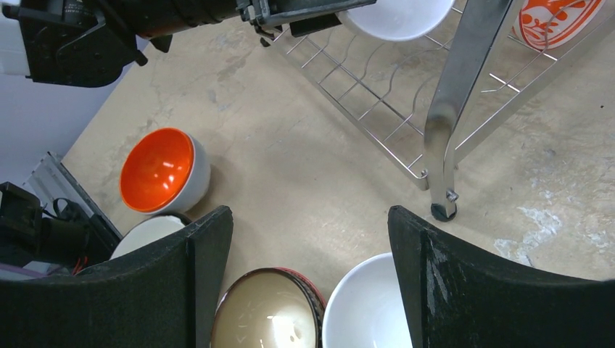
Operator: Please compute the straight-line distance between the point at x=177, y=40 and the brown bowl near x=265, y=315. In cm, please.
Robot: About 56.5cm apart.
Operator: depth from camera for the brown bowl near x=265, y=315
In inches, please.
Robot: 11.9in or so.
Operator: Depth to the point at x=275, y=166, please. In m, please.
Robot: The depth is 0.406m.
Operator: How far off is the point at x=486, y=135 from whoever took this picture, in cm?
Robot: Roughly 30.4cm.
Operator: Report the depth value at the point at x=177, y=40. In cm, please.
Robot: The depth is 62.2cm.
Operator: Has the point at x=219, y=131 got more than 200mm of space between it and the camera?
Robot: yes
